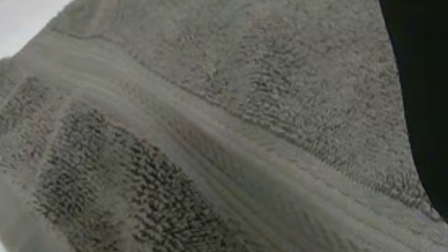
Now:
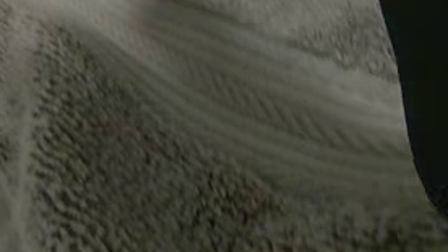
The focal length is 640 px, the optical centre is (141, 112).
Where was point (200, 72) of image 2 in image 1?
[292, 207]
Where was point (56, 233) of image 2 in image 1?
out of view
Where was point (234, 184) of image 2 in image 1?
out of view
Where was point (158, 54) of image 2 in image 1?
[249, 183]
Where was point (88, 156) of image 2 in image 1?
out of view
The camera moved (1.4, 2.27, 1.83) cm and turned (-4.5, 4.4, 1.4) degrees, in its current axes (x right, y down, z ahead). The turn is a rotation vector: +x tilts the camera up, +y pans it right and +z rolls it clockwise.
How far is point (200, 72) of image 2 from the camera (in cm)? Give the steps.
Match in image 1: (292, 207)
Lens distortion: small
Without the rotation = (292, 207) rotated by (4.5, -4.4, -1.4) degrees = (242, 152)
Parallax in y = 152 − 72 = 80 px
Pixels from centre = 152 − 112 = 40 px
Depth = (focal length × move down − pixels from centre × move ahead) ÷ parallax = (640 × 2.27 − 40 × 1.83) ÷ 80 = (1452.8 − 73.2) ÷ 80 = 1379.6 ÷ 80 = 17.2 cm
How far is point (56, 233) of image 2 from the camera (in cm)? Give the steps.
Match in image 1: out of view, so can't triangulate
Depth by eye ≈ 14.2 cm
